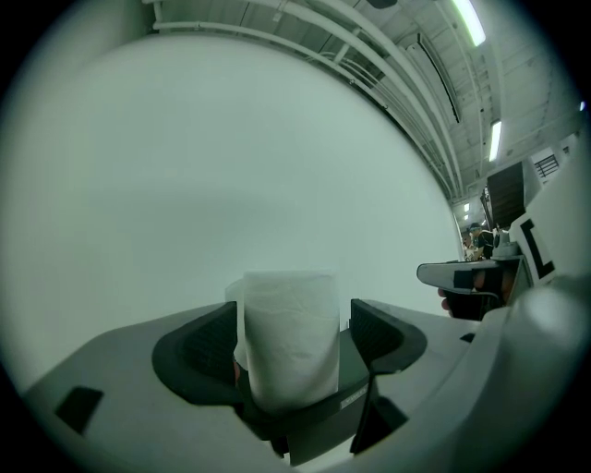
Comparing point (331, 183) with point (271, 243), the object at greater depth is point (331, 183).
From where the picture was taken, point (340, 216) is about 9.6 inches away.
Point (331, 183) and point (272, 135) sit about 5.7 inches from each other.
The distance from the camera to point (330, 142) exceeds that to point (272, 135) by 2.9 inches.
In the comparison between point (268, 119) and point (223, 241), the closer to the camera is point (223, 241).
